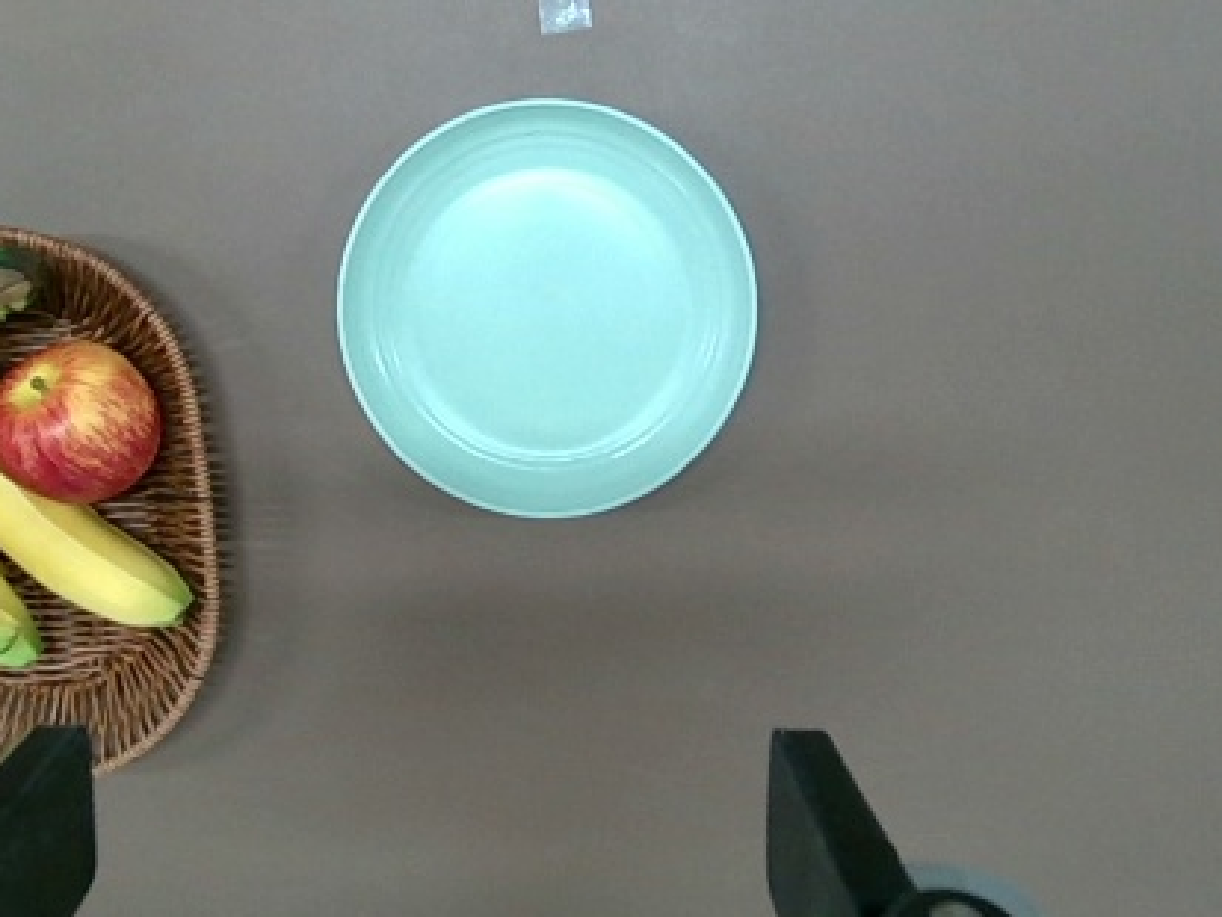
The physical width of the plate @ (x=545, y=270) comes out to 0.196 metres.
Width-wise, the red-yellow apple comes in at 0.076 metres.
The distance from the camera to the brown wicker basket is 0.586 metres.
